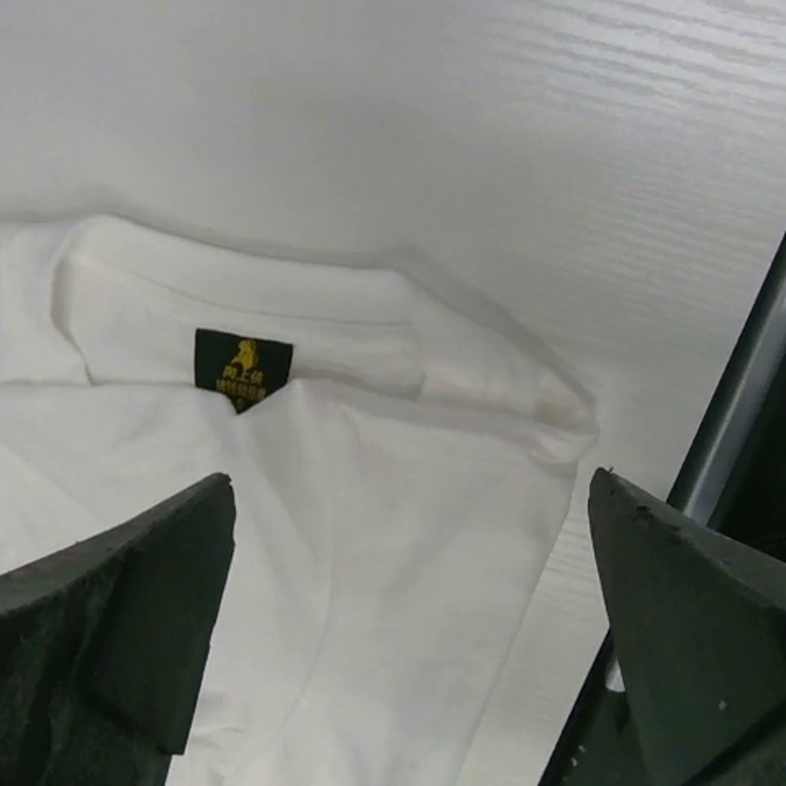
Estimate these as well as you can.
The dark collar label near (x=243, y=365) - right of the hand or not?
Nope.
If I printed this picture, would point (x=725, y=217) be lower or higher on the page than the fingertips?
Higher.
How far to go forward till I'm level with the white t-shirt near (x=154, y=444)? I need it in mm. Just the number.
78
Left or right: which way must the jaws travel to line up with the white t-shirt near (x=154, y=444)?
left
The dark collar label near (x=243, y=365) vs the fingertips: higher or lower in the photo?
Higher.
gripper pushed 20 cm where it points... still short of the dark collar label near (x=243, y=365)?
Nope.
